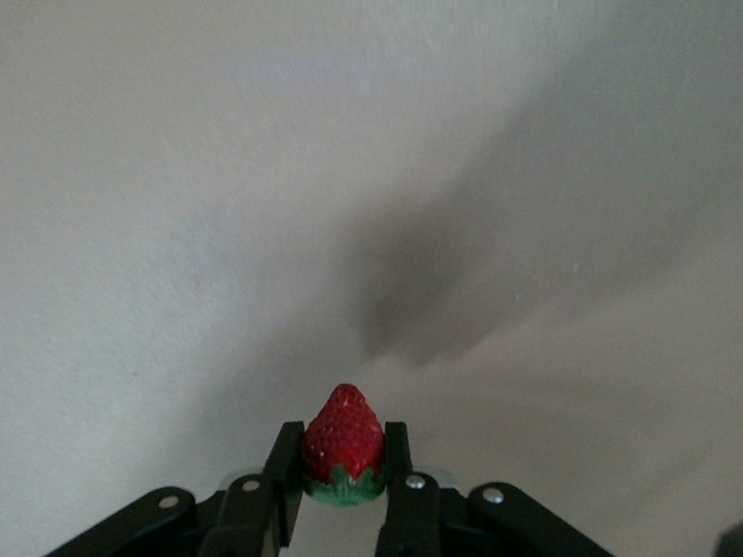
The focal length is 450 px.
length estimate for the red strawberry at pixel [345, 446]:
38 mm
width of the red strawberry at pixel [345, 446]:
26 mm
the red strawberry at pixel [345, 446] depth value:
137 mm
